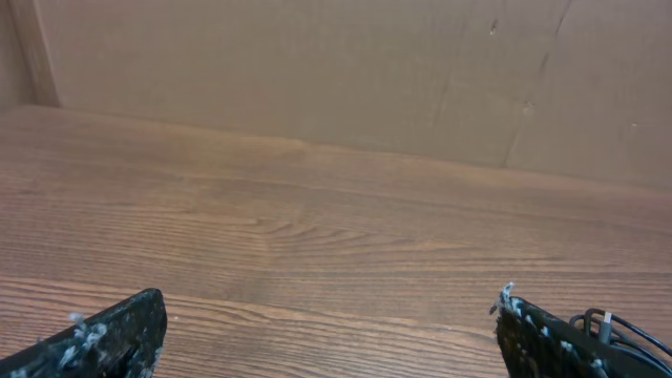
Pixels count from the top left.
The estimated distance from point (x=611, y=358) to the brown cardboard wall at (x=347, y=72) is 55.5 cm.
Between point (x=343, y=342) and the brown cardboard wall at (x=347, y=72), the greater distance from the camera belongs to the brown cardboard wall at (x=347, y=72).
In this image, the depth of point (x=512, y=292) is roughly 34.8 cm.
Along the camera's viewing axis, point (x=611, y=358) is 6.0 cm out.
The z-distance from the camera to point (x=612, y=210) is 53.3 cm.
A string stretched from point (x=153, y=76) to point (x=300, y=238) would measure 42.3 cm.
From the camera, point (x=153, y=76) is more distant than point (x=300, y=238) by 20.2 cm.
